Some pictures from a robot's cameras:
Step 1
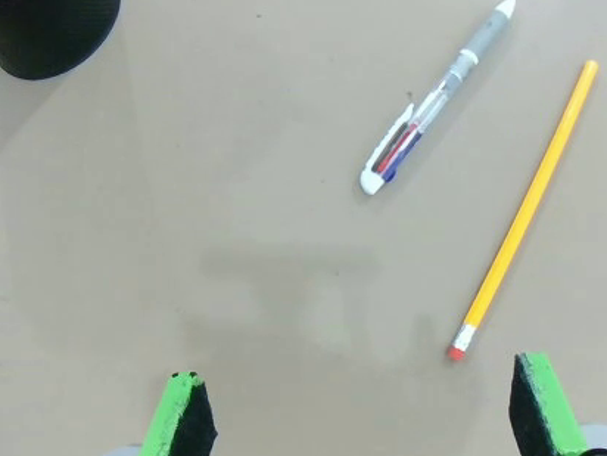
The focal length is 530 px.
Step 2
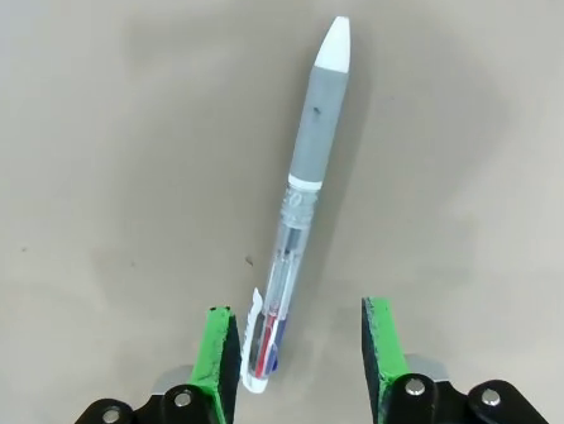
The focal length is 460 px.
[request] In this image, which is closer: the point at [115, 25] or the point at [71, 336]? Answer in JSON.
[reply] {"result": "point at [115, 25]"}
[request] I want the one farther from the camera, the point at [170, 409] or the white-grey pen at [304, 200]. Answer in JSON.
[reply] {"result": "white-grey pen at [304, 200]"}
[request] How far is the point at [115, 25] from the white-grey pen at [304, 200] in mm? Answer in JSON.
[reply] {"result_mm": 82}
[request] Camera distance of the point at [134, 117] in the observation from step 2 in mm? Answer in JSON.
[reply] {"result_mm": 142}
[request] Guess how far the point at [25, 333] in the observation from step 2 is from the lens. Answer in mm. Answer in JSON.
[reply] {"result_mm": 174}
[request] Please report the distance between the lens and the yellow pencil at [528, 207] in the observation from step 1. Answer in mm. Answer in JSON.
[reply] {"result_mm": 253}
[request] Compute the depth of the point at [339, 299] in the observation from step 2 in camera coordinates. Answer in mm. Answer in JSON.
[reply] {"result_mm": 169}
